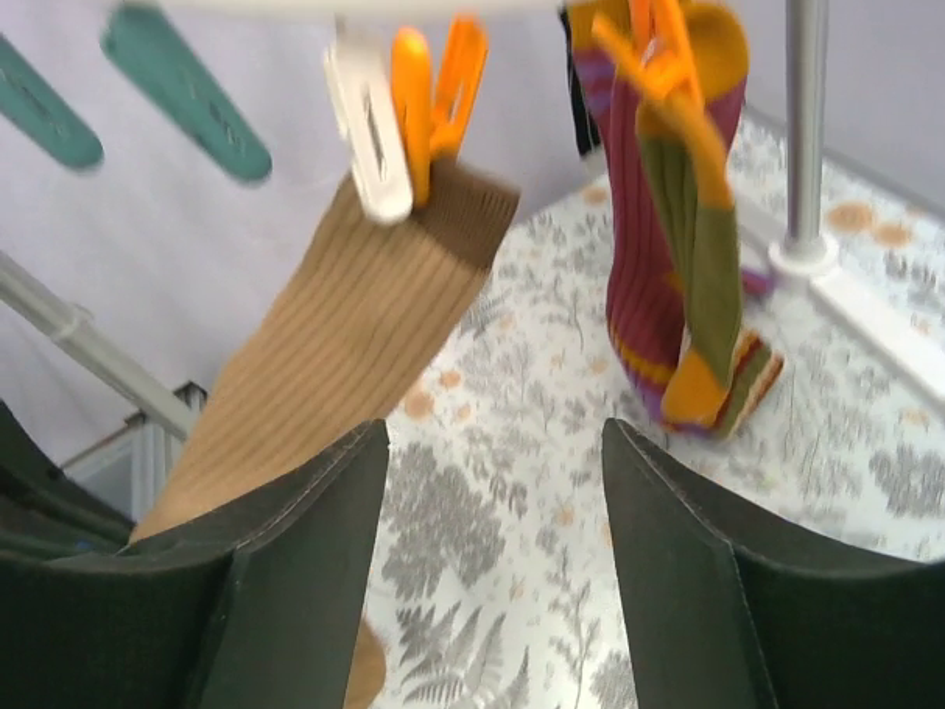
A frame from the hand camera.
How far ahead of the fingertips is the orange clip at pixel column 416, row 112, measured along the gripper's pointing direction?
8.7 cm
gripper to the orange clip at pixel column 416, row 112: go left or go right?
Left
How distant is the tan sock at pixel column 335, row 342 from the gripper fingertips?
9.6 cm
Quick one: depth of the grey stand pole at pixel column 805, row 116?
40.8 cm
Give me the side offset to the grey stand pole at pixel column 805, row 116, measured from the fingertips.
20.6 cm to the right
